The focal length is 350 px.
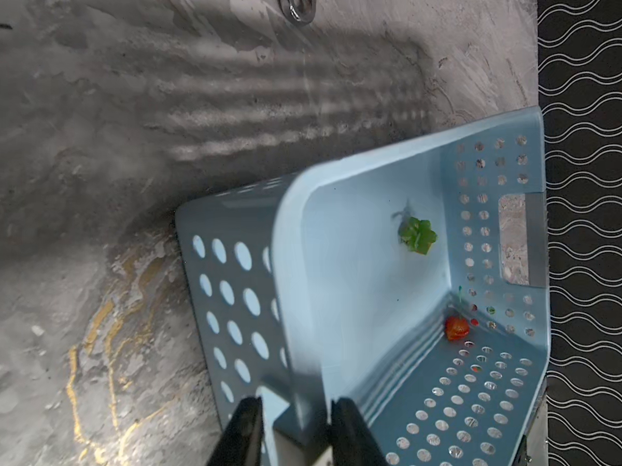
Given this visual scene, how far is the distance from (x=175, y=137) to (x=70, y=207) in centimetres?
4.9

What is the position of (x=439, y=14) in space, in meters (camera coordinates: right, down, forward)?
(0.125, -0.200, 0.340)

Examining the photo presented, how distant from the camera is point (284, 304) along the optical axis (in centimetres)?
9.3

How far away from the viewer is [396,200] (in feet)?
0.896

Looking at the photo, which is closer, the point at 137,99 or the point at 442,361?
the point at 137,99

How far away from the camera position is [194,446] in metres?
0.160

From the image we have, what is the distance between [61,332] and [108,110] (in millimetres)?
78

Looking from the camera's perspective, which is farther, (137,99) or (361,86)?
(361,86)

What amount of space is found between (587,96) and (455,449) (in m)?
0.685

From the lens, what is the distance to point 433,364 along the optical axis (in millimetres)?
310

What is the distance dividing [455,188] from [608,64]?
0.546 m

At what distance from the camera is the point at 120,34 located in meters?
0.131

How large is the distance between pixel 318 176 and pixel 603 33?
0.796 meters

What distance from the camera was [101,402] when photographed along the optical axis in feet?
0.428

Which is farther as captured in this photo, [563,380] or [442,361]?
[563,380]

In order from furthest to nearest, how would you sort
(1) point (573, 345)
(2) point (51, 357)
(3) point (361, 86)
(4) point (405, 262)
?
(1) point (573, 345) → (4) point (405, 262) → (3) point (361, 86) → (2) point (51, 357)

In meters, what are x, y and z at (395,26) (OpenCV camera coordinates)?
(0.067, -0.156, 0.279)

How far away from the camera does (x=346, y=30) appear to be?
233 millimetres

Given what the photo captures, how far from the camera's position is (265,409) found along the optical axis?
0.392 ft

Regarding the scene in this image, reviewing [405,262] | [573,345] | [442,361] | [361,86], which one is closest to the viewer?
[361,86]

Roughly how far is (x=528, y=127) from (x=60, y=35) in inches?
11.85

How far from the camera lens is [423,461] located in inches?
9.27

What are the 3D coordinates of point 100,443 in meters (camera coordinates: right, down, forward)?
(-0.080, 0.075, 0.131)
